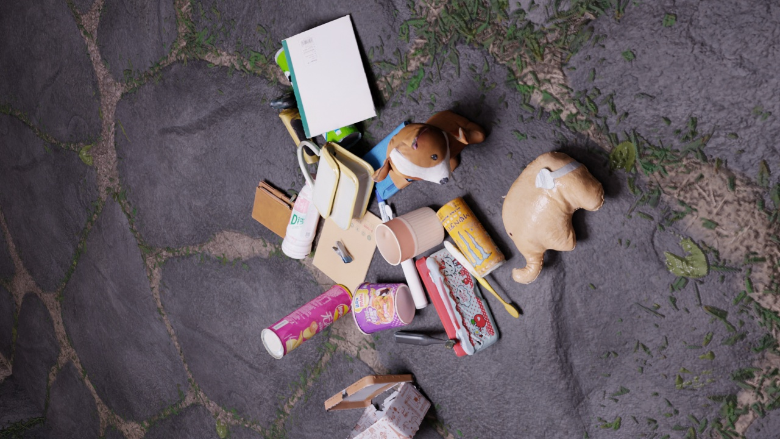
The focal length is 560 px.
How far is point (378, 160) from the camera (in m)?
1.07
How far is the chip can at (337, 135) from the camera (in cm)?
115.1
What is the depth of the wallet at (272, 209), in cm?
133.6
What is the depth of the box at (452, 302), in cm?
106.2
